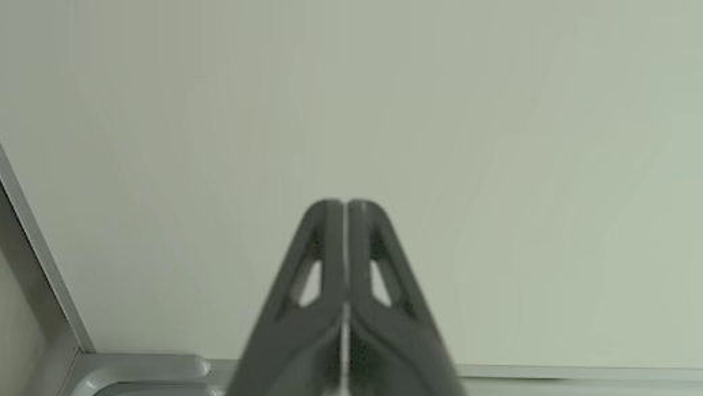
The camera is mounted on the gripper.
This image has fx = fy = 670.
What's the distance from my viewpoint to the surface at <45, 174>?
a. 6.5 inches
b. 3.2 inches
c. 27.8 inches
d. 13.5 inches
c. 27.8 inches
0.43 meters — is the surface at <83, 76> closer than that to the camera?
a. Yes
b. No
b. No
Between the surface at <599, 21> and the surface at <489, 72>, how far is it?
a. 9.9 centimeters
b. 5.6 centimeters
a. 9.9 centimeters
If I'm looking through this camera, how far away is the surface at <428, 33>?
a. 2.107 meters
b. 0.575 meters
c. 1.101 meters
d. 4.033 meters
b. 0.575 meters
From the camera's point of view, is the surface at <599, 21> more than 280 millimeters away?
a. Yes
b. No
a. Yes
